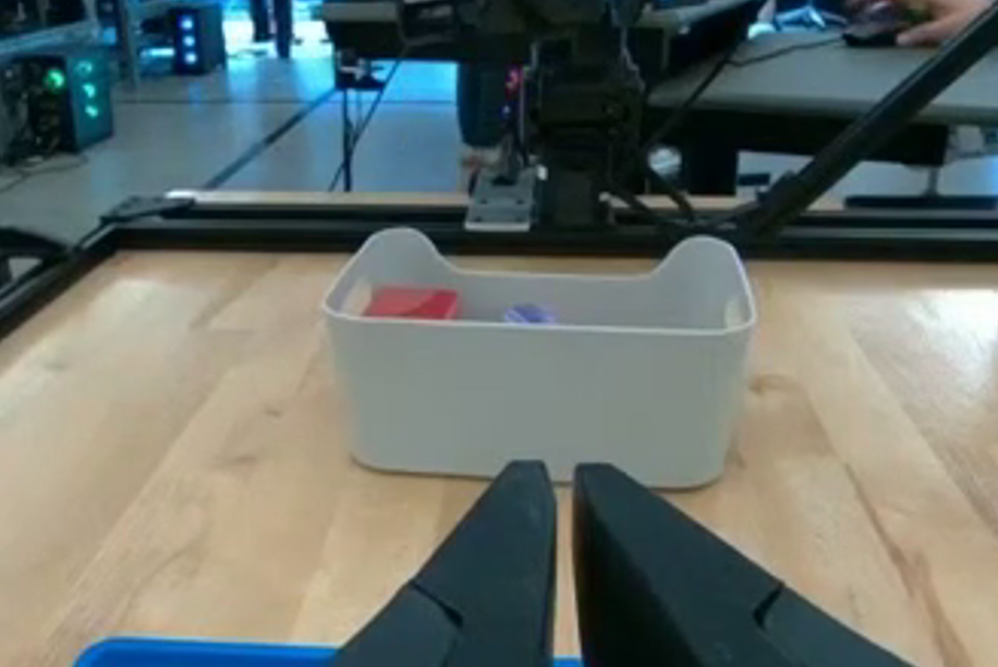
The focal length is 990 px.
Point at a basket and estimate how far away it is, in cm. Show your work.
Pixel: (600, 388)
Edges: (331, 351), (745, 364)
Size in the image = √((745 - 331)² + (364 - 351)²) = 414 px
Real size ≈ 18.2 cm
Distance from the camera = focal length · real size / size in the image = 990 · 18.2 / 414 = 43.5 cm
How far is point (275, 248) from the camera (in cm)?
80.4
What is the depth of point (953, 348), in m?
0.606
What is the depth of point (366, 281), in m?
0.527
